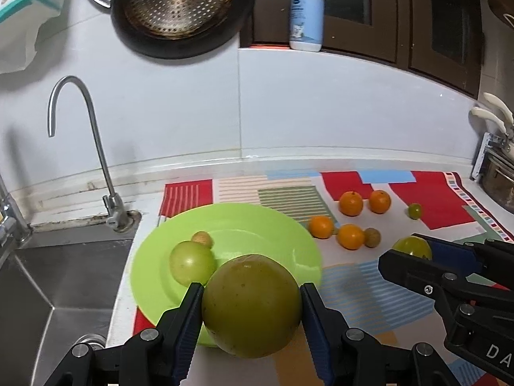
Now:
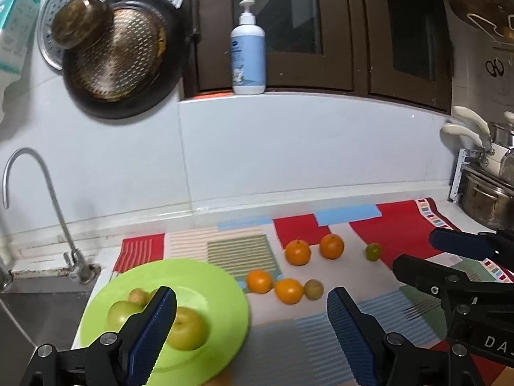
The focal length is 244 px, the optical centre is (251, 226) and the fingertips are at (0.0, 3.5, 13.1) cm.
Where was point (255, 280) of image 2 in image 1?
[319, 224]
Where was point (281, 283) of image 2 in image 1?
[343, 228]
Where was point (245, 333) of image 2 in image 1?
[319, 274]
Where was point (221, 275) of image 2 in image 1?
[285, 219]
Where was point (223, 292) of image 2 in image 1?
[289, 236]
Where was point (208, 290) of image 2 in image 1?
[273, 234]
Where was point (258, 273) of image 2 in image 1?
[321, 218]
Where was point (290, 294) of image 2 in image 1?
[354, 238]
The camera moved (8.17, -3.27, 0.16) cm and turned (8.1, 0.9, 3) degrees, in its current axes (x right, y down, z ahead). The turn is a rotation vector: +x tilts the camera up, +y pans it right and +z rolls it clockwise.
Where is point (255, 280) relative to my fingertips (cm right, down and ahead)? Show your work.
In image 1: (319, 224)
Lens distortion: small
Without the rotation = (319, 224) rotated by (-8.1, -0.9, -3) degrees = (316, 255)
Parallax in x = 316 - 255 = 61 px
Pixels from centre = 316 - 251 = 65 px
Depth = (focal length × move right - pixels from centre × move ahead) / parallax = (244 × 8.17 - 65 × 0.16) / 61 = (1993.48 - 10.4) / 61 = 1983.08 / 61 = 32.5 cm
Right of the camera = (x - centre x) × depth / focal length = (255 - 251) × 32.5 / 244 = 0.5 cm
Down from the camera = (y - centre y) × depth / focal length = (280 - 226) × 32.5 / 244 = 7.2 cm
From the fingertips = (right, down, depth) - fingertips = (0.5, 7.2, 32.5) - (0.0, 3.5, 13.1) = (0.5, 3.7, 19.4) cm
Between the fingers? no
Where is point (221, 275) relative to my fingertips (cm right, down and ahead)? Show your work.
In image 1: (285, 219)
Lens distortion: small
Without the rotation = (285, 219) rotated by (-8.1, -0.9, -3) degrees = (282, 252)
Parallax in x = 282 - 221 = 61 px
Pixels from centre = 282 - 251 = 31 px
Depth = (focal length × move right - pixels from centre × move ahead) / parallax = (244 × 8.17 - 31 × 0.16) / 61 = (1993.48 - 4.96) / 61 = 1988.52 / 61 = 32.6 cm
Right of the camera ≈ -4.1 cm
Down from the camera ≈ 6.7 cm
From the fingertips = (right, down, depth) - fingertips = (-4.1, 6.7, 32.6) - (0.0, 3.5, 13.1) = (-4.1, 3.2, 19.5) cm
Between the fingers? no
